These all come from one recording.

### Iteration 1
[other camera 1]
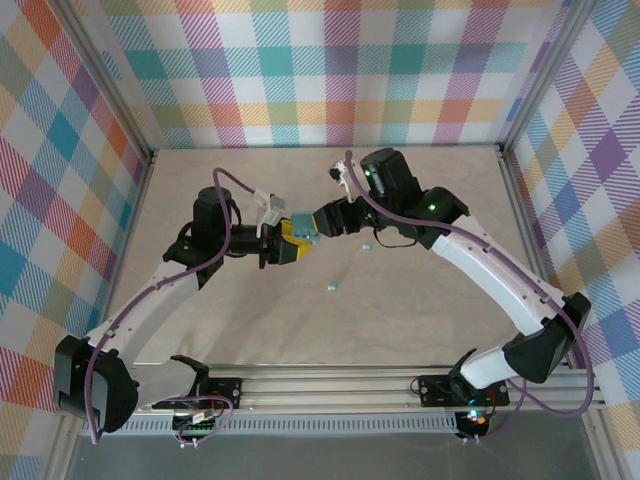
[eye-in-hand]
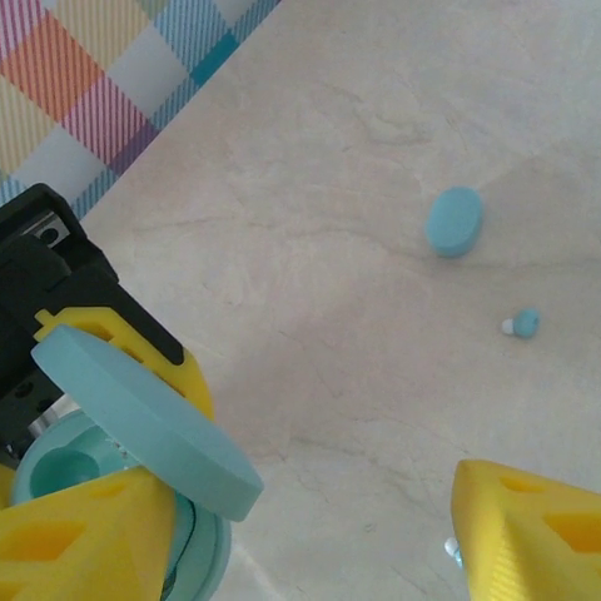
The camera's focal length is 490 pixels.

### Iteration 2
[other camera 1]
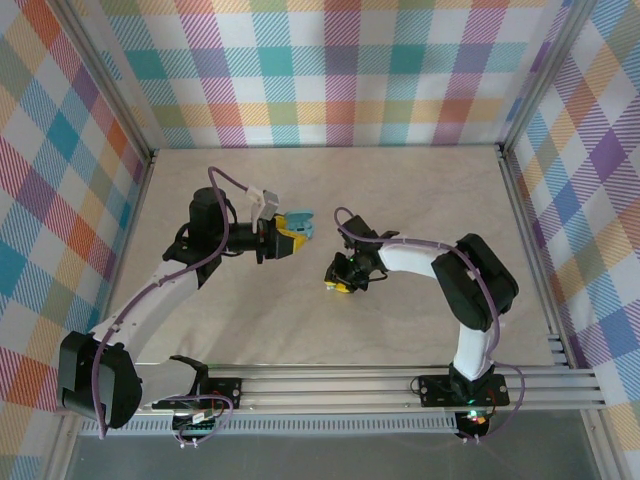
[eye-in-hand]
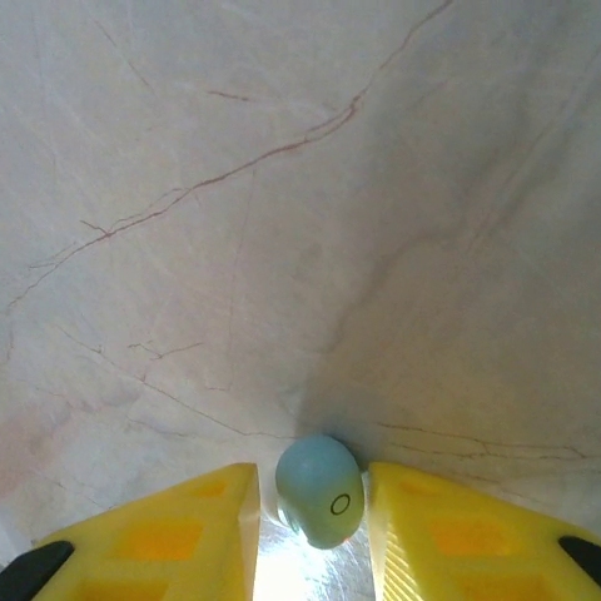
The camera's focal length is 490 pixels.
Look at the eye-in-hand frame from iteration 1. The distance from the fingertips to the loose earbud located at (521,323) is 0.325m.
